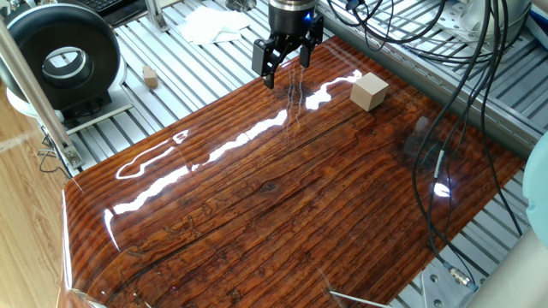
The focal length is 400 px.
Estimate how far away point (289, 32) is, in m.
0.628
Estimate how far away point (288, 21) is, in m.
0.614
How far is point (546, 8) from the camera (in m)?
0.356
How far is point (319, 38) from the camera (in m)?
0.720
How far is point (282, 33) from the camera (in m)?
0.644
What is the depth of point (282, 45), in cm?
66.3
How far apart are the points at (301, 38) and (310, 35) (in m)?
0.065
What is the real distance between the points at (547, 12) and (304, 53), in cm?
42.8
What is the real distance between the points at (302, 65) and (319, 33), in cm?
7.3
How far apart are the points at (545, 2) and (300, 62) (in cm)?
45.4
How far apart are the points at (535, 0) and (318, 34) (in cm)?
39.1
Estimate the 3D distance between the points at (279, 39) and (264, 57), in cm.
3.9
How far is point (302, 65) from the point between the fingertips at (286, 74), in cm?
4.2
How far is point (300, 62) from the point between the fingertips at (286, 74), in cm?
4.2
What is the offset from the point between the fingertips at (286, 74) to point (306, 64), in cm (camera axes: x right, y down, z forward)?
3.8, -2.1, 0.7
